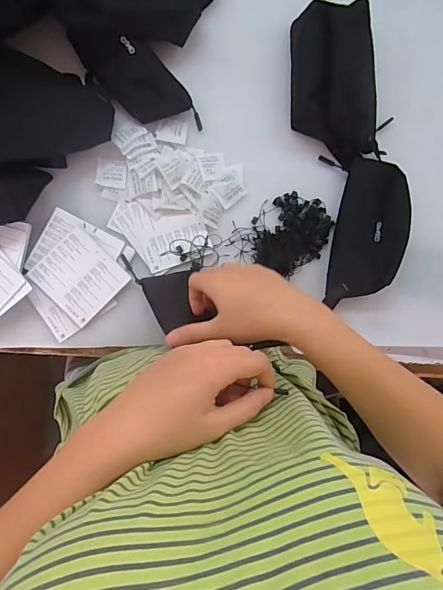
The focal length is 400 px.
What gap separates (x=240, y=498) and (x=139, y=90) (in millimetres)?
504

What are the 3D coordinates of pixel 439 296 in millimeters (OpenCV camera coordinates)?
(321, 2, 597)

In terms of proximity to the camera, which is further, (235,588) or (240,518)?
(240,518)

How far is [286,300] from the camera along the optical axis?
0.338 m

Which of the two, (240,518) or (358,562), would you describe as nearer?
(358,562)

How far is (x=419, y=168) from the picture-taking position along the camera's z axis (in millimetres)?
594

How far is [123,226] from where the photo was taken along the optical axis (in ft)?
1.776

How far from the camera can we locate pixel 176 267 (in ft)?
1.781

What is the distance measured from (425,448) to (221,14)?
584 millimetres

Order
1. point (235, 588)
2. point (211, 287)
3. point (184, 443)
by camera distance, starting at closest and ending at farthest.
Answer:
point (235, 588) < point (184, 443) < point (211, 287)

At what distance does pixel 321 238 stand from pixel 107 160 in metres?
0.311

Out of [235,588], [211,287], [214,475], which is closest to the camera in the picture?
[235,588]

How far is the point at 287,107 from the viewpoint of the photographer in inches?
22.34

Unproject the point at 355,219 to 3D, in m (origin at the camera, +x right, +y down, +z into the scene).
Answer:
(0.183, -0.104, 0.552)

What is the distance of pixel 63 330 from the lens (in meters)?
0.529

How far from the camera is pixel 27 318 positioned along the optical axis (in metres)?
0.530

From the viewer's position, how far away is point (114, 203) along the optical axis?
54.0 centimetres

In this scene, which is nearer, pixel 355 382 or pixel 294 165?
pixel 355 382

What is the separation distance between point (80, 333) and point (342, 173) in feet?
1.371

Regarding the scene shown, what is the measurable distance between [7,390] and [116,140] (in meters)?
0.501

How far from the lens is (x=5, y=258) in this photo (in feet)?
1.646

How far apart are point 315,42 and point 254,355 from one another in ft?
1.430

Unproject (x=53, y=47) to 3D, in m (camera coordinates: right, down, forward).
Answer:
(-0.216, -0.320, 0.517)
